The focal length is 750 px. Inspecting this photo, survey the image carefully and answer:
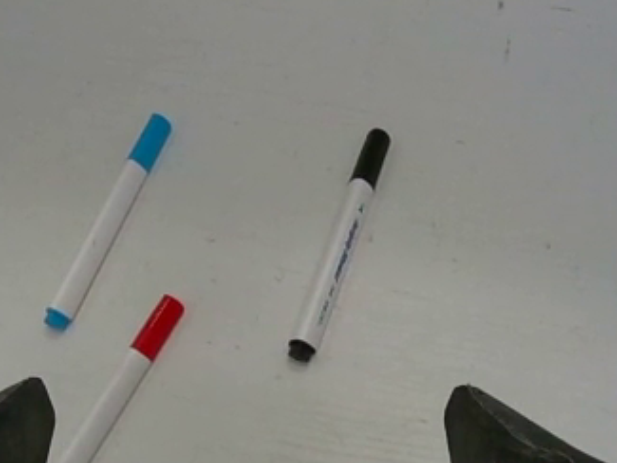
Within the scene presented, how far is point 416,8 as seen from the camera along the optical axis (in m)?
0.420

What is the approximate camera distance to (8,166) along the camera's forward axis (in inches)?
15.60

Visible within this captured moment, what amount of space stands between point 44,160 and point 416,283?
206mm

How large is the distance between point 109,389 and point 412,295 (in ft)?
0.480

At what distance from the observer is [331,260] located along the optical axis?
1.149 ft

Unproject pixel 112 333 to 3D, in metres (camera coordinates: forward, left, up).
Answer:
(0.348, 0.093, -0.048)

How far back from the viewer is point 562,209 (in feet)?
1.176

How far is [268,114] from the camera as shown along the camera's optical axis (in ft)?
1.301

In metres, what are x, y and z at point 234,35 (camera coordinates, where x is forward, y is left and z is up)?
(0.422, 0.041, 0.107)

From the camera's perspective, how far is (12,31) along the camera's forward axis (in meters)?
0.438

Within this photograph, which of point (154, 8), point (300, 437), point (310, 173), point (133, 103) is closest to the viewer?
point (300, 437)

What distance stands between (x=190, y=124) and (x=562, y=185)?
0.190 metres

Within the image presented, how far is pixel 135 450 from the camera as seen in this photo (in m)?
0.321

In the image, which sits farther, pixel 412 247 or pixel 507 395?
pixel 412 247

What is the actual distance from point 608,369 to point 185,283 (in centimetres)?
19.6

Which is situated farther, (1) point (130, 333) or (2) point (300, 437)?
(1) point (130, 333)

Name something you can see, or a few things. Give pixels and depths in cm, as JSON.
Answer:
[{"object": "blue-capped marker", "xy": [109, 221], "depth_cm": 36.8}, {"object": "black-capped marker", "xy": [340, 243], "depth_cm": 35.3}, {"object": "red-capped marker", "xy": [103, 414], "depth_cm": 32.7}]

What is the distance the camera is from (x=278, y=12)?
427 millimetres
